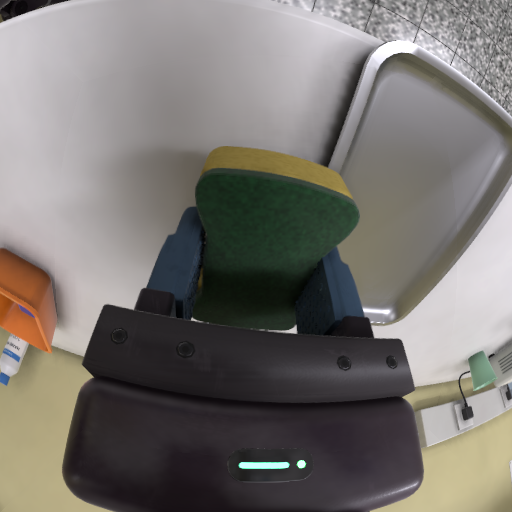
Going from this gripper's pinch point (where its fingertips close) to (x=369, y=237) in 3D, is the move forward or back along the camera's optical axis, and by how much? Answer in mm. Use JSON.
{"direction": "forward", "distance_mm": 63}

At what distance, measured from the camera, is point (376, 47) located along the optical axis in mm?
90

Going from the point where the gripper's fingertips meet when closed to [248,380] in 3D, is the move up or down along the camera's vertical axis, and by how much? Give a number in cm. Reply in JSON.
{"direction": "down", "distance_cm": 3.5}

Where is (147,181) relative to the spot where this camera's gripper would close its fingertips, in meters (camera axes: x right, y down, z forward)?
(-0.076, -0.048, 0.035)

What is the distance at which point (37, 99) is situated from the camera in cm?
11.1

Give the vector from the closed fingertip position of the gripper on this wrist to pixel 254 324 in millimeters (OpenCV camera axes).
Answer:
(0, 45, 16)

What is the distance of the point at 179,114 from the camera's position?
0.13 metres

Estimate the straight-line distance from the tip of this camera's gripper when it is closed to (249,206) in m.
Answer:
0.04

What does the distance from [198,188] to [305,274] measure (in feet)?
0.20

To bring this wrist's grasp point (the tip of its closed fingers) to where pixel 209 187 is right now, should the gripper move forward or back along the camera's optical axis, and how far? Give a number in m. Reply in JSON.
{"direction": "back", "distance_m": 0.047}

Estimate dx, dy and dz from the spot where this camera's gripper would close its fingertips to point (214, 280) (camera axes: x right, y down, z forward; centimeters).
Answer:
(-1.9, 1.6, -1.3)

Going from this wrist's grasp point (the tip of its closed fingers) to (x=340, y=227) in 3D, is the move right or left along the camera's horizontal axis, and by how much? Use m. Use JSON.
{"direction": "right", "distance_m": 0.034}

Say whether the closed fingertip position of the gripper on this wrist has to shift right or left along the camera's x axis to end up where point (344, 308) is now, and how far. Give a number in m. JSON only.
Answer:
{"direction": "right", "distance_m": 0.033}

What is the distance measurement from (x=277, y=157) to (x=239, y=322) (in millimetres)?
93

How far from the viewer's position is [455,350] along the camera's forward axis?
0.40 metres

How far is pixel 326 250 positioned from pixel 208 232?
0.05m

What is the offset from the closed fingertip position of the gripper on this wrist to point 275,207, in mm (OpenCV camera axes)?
(8, -13, -41)

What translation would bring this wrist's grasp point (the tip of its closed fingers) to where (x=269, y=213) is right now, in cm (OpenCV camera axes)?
(0.6, -1.1, -3.9)

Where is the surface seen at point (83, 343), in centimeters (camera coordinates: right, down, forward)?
(-32.3, 16.4, 38.6)

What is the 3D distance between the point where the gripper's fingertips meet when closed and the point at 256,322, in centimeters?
4.6
